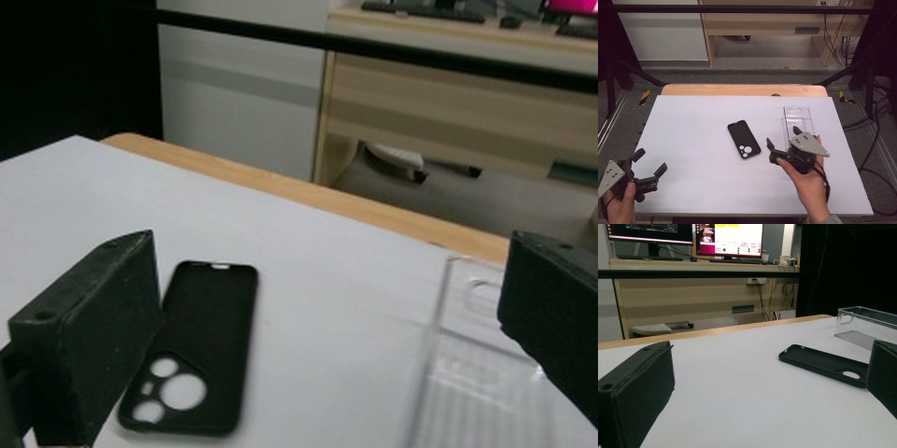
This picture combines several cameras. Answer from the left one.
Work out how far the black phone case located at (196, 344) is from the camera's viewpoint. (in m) approximately 0.310 m
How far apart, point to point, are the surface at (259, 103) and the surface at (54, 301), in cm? approximately 162.8 cm
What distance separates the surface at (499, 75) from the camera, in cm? approximately 97.5 cm
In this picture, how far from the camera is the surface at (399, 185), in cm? approximately 196.7 cm
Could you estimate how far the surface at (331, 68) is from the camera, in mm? approximately 1453 mm
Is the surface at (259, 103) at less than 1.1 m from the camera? no
